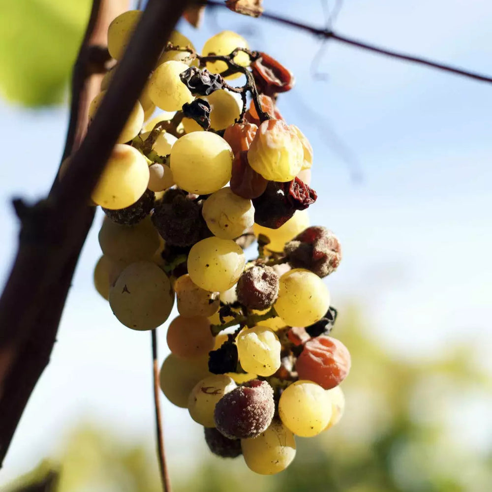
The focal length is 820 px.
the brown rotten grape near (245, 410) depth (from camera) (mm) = 181
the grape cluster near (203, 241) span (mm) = 113
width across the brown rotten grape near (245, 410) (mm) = 15
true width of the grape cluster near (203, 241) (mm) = 54
